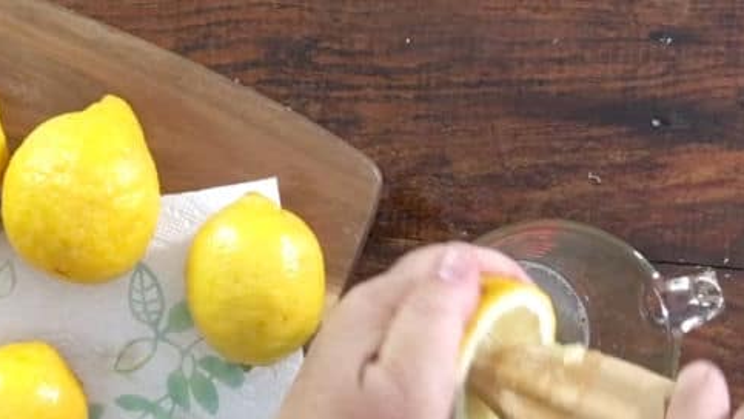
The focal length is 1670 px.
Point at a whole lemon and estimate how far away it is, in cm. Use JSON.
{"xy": [83, 194], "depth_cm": 69.0}
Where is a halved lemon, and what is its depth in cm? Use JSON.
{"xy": [489, 333], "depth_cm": 60.5}
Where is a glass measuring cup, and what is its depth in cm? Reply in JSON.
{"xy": [599, 310], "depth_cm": 76.8}
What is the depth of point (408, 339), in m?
0.592
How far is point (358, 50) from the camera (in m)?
0.754
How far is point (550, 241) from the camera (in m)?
0.758
